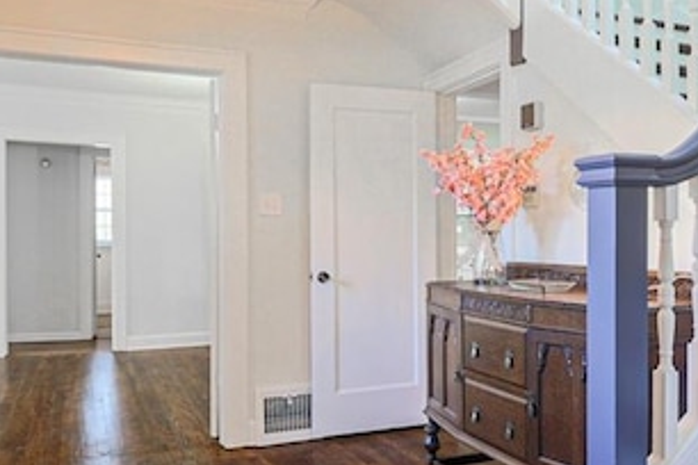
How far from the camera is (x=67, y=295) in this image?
7871 millimetres

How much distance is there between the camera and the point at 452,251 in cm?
422

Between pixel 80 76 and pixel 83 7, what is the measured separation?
113 inches

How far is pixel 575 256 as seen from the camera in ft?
10.2

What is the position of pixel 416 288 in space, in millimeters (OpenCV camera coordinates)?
(403, 327, 4096)

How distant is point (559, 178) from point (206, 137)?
16.6 ft

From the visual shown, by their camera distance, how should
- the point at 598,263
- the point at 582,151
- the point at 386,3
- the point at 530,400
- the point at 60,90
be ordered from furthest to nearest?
the point at 60,90
the point at 386,3
the point at 582,151
the point at 530,400
the point at 598,263

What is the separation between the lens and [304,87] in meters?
4.00

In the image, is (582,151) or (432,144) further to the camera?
(432,144)

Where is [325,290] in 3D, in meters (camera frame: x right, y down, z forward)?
(-0.12, 0.32, 3.92)

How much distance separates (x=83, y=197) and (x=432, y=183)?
513 centimetres

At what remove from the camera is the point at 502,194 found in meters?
2.94

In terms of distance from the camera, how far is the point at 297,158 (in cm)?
398

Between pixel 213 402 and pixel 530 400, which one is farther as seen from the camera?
pixel 213 402

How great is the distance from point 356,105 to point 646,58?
177 centimetres

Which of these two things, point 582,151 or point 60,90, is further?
point 60,90

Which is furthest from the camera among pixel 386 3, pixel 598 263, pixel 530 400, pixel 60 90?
pixel 60 90

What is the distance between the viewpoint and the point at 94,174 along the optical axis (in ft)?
26.7

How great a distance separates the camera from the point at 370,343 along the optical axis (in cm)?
401

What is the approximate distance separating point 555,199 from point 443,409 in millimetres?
1095

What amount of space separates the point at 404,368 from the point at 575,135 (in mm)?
1729

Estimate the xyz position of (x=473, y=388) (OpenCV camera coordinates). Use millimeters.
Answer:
(509, 633, 2815)

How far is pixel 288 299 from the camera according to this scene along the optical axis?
3950 millimetres
